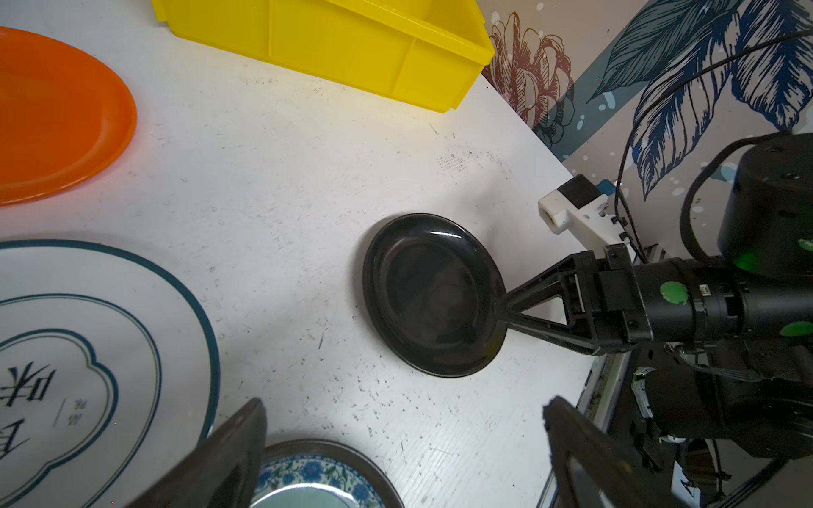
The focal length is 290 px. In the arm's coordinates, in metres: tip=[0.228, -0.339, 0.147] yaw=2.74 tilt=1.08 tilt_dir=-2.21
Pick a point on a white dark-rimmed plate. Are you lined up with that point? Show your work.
White dark-rimmed plate: pixel (111, 367)
Spot straight below the gripper: (327, 425)
Gap right in the picture ≈ -0.131 m
Gap up in the picture ≈ 0.026 m
Picture right, in the arm's axes = (cos(yaw), sin(yaw)) = (cos(2.74), sin(2.74)) = (-0.920, 0.391)
Picture up, in the arm's axes = (-sin(yaw), cos(yaw)) = (-0.391, -0.920)
Move = gap right × picture right + gap up × picture up = -0.131 × (-0.920, 0.391) + 0.026 × (-0.391, -0.920) = (0.110, -0.075) m
New position = tip + move = (0.228, -0.339) + (0.110, -0.075) = (0.338, -0.414) m
Distance to move = √(0.110² + (-0.075)²) = 0.133 m
Lined up (within 0.02 m)? 0.133 ≥ 0.02, so no
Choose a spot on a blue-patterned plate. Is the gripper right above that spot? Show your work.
Blue-patterned plate: pixel (314, 473)
Spot straight below the gripper: (327, 425)
Gap right in the picture ≈ -0.006 m
Gap up in the picture ≈ -0.025 m
Picture right, in the arm's axes = (cos(yaw), sin(yaw)) = (cos(2.74), sin(2.74)) = (-0.920, 0.391)
Picture up, in the arm's axes = (-sin(yaw), cos(yaw)) = (-0.391, -0.920)
Move = gap right × picture right + gap up × picture up = -0.006 × (-0.920, 0.391) + (-0.025) × (-0.391, -0.920) = (0.015, 0.021) m
New position = tip + move = (0.228, -0.339) + (0.015, 0.021) = (0.243, -0.318) m
Distance to move = √(0.015² + 0.021²) = 0.026 m
Lined up (within 0.02 m)? 0.026 ≥ 0.02, so no
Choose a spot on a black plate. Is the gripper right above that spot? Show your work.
Black plate: pixel (433, 284)
Spot straight below the gripper: (327, 425)
Gap right in the picture ≈ 0.087 m
Gap up in the picture ≈ 0.114 m
Picture right, in the arm's axes = (cos(yaw), sin(yaw)) = (cos(2.74), sin(2.74)) = (-0.920, 0.391)
Picture up, in the arm's axes = (-sin(yaw), cos(yaw)) = (-0.391, -0.920)
Move = gap right × picture right + gap up × picture up = 0.087 × (-0.920, 0.391) + 0.114 × (-0.391, -0.920) = (-0.125, -0.071) m
New position = tip + move = (0.228, -0.339) + (-0.125, -0.071) = (0.103, -0.410) m
Distance to move = √((-0.125)² + (-0.071)²) = 0.144 m
Lined up (within 0.02 m)? 0.144 ≥ 0.02, so no
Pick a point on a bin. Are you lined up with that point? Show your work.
Bin: pixel (407, 50)
Spot straight below the gripper: (327, 425)
Gap right in the picture ≈ 0.028 m
Gap up in the picture ≈ 0.351 m
Picture right, in the arm's axes = (cos(yaw), sin(yaw)) = (cos(2.74), sin(2.74)) = (-0.920, 0.391)
Picture up, in the arm's axes = (-sin(yaw), cos(yaw)) = (-0.391, -0.920)
Move = gap right × picture right + gap up × picture up = 0.028 × (-0.920, 0.391) + 0.351 × (-0.391, -0.920) = (-0.163, -0.312) m
New position = tip + move = (0.228, -0.339) + (-0.163, -0.312) = (0.065, -0.651) m
Distance to move = √((-0.163)² + (-0.312)²) = 0.352 m
Lined up (within 0.02 m)? 0.352 ≥ 0.02, so no
